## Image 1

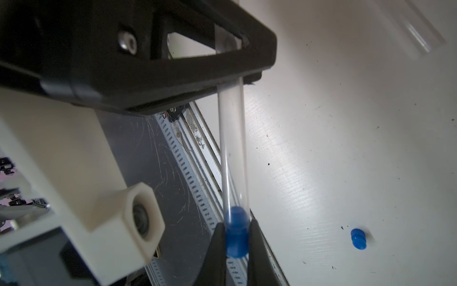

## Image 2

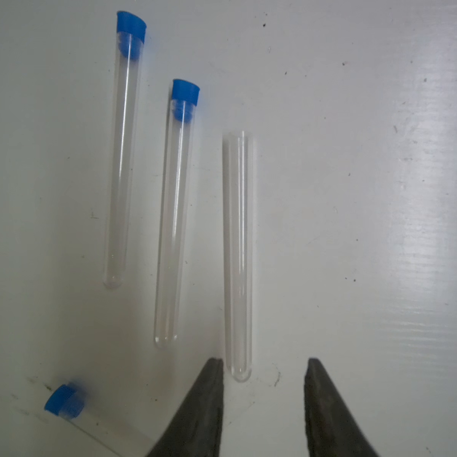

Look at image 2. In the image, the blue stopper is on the left.
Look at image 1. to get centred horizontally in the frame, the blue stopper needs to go left.
